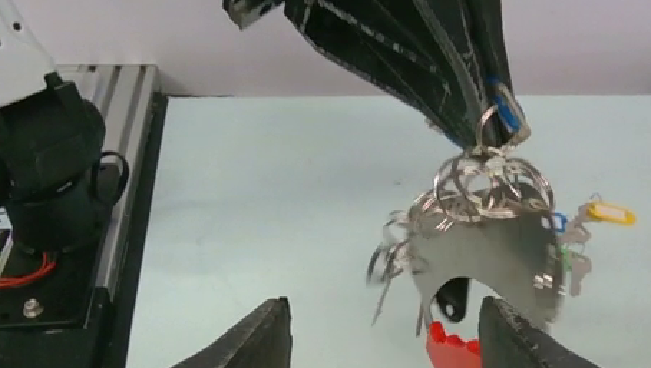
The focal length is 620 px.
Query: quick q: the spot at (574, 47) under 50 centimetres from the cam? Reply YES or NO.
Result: NO
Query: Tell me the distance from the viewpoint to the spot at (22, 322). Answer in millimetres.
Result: 474 millimetres
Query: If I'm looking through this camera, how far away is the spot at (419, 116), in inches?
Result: 28.8 inches
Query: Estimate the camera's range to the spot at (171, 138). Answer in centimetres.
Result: 68.5 centimetres
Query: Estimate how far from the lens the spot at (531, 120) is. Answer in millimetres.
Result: 734 millimetres
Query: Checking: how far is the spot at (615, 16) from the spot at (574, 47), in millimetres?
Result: 64 millimetres
